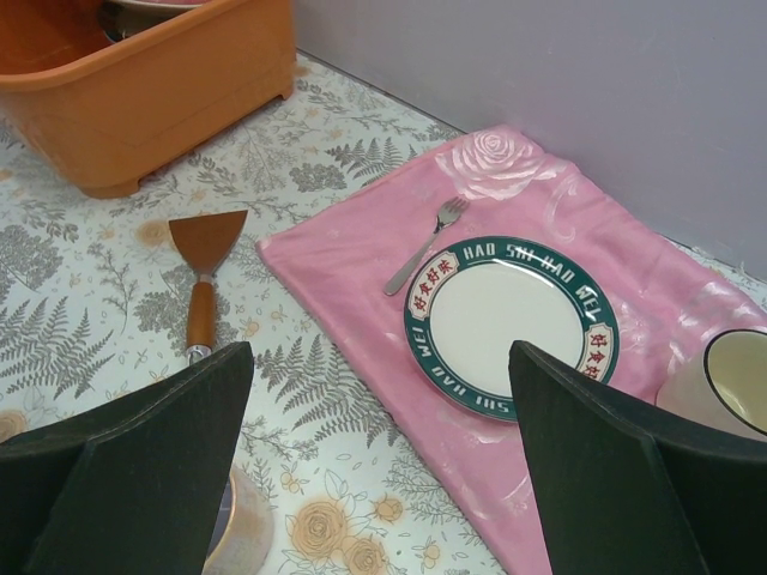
If the wrist rolled 180 degrees so the camera is upside down, would the mug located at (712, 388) show up to the right or left of the handle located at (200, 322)? -> Left.
Would a rightward swipe starting at the handle, as seen by the camera, head toward the mug? -> Yes.
